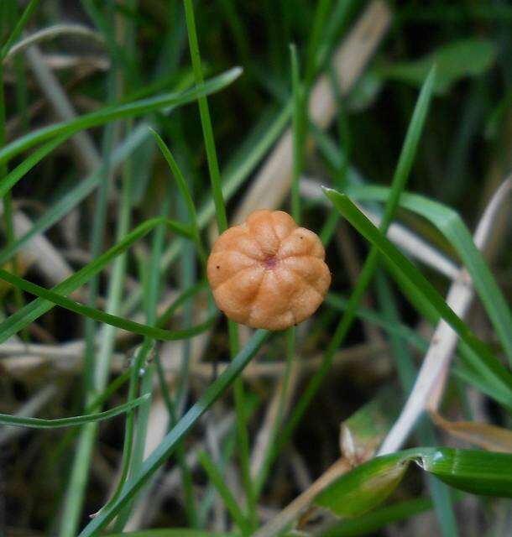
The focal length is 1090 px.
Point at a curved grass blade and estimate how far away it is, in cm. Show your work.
Position in the image: (179, 432)
Edge pixels: (88, 536), (266, 331)
Apparent size = sqrt((266 - 88)^2 + (536 - 331)^2) = 271 px
Physical size ≈ 3.1 cm
Distance = focal length * physical size / apparent size = 1090 * 3.1 / 271 = 12.5 cm
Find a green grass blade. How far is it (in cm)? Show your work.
Position in the image: (372, 258)
Edge pixels: (278, 449), (432, 70)
Apparent size = sqrt((432 - 278)^2 + (449 - 70)^2) = 409 px
Physical size ≈ 5.4 cm
Distance = focal length * physical size / apparent size = 1090 * 5.4 / 409 = 14.4 cm
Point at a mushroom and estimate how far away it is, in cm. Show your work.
Position in the image: (269, 271)
Edge pixels: (208, 261), (330, 283)
Apparent size = sqrt((330 - 208)^2 + (283 - 261)^2) = 124 px
Physical size ≈ 1.3 cm
Distance = focal length * physical size / apparent size = 1090 * 1.3 / 124 = 11.4 cm
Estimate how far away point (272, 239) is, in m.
0.120
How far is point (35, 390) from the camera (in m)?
0.164
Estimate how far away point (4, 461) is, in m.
0.162
